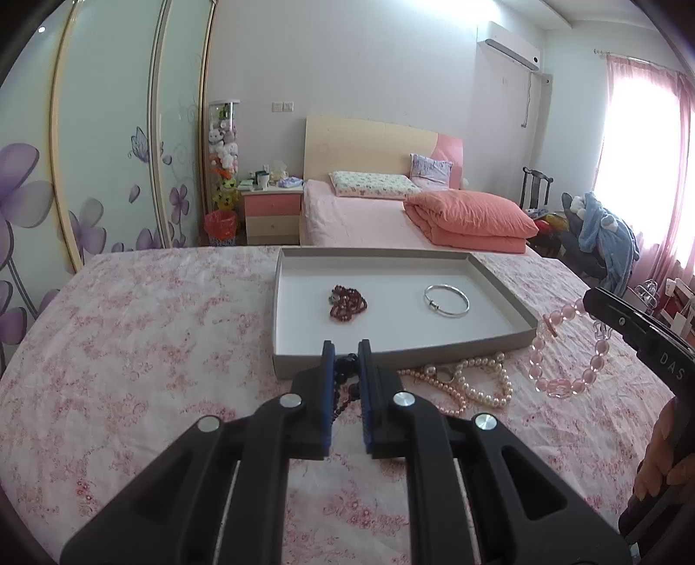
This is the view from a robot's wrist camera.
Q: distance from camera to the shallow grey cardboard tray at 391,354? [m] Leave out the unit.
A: 0.233
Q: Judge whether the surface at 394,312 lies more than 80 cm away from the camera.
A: No.
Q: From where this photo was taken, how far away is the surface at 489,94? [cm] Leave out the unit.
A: 192.5
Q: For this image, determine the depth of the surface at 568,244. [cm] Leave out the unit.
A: 155.9
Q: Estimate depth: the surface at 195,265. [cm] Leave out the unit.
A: 38.5
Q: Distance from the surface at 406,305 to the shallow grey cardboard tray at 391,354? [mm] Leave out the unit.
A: 127
